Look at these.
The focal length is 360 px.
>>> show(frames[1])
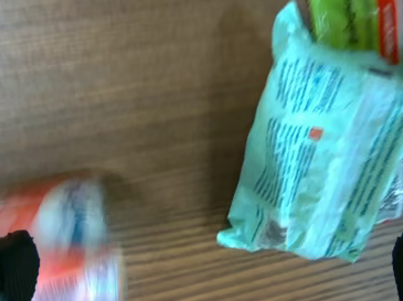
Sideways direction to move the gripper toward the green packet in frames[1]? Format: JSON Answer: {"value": "right"}
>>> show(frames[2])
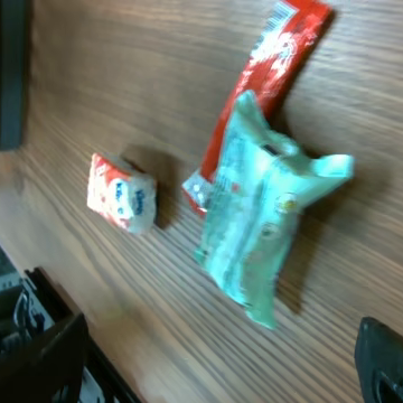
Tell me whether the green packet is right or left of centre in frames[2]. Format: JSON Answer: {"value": "right"}
